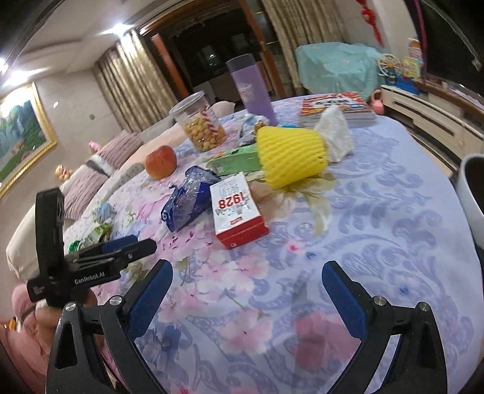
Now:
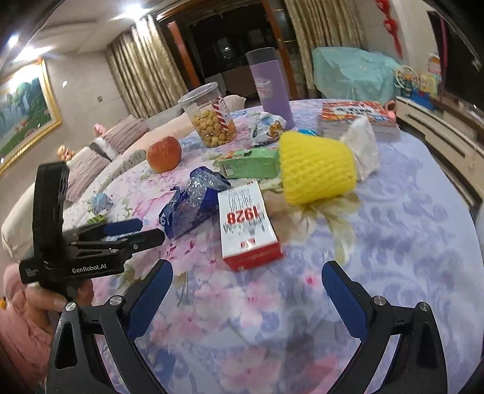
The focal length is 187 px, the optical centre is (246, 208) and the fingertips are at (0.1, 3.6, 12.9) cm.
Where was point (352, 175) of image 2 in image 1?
[322, 156]
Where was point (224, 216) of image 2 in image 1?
[216, 203]
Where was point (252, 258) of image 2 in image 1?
[240, 232]
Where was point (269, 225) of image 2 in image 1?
[254, 205]
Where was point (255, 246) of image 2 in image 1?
[242, 222]
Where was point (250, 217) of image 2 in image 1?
[238, 201]
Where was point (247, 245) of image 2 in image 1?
[236, 222]
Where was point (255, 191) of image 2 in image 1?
[240, 179]
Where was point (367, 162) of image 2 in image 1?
[340, 145]
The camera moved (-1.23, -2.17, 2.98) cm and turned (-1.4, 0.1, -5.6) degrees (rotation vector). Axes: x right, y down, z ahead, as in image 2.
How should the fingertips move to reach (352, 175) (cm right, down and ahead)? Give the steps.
Same point in image 1: (322, 156)
Lens distortion: too large to triangulate
Depth by eye ~ 15.3 cm
Right of the camera ~ 10.0 cm
Down from the camera ~ -3.1 cm
Offset = (right, down, depth) - fingertips = (10.0, -3.1, 15.3) - (0.1, 3.6, 12.9) = (9.9, -6.7, 2.4) cm
Would closing now pinch that exact spot? no
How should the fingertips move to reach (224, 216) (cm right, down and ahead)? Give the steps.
Same point in image 1: (216, 203)
Lens distortion: small
Without the rotation = (216, 203) rotated by (1.4, -0.1, 5.6) degrees = (216, 196)
Shift in y = 196 - 216 = -20 px
Pixels from centre = 196 - 208 = -12 px
Depth = (focal length * move down - pixels from centre * move ahead) / shift = (187 * (-2.17) - (-12) * 2.98) / (-20) = (-405.79 - (-35.76)) / (-20) = -370.03 / (-20) = 18.5 cm
Right of the camera = (x - centre x) * depth / focal length = (224 - 246) * 18.5 / 187 = -2.2 cm
Down from the camera = (y - centre y) * depth / focal length = (216 - 208) * 18.5 / 187 = 0.8 cm
Offset = (right, down, depth) - fingertips = (-2.2, 0.8, 18.5) - (0.1, 3.6, 12.9) = (-2.3, -2.8, 5.6) cm
Would closing now pinch that exact spot? no
